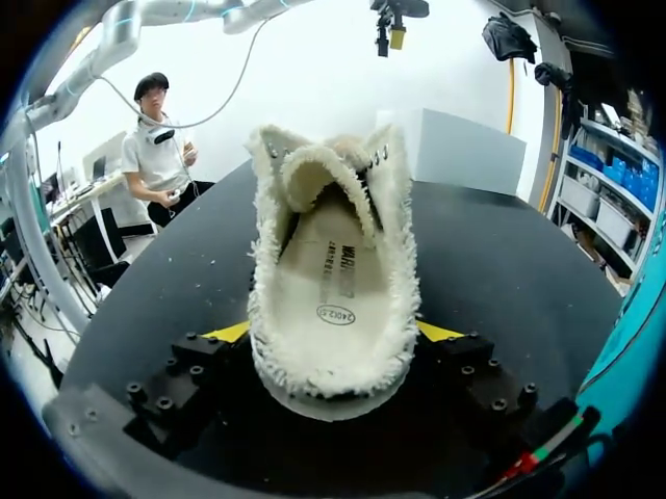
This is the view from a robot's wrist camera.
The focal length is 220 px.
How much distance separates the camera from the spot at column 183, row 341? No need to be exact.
Depth: 0.06 m.
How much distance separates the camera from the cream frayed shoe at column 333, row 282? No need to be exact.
Depth: 0.12 m.
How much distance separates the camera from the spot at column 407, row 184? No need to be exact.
Depth: 0.10 m.
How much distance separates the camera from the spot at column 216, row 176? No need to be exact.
Depth: 1.28 m.
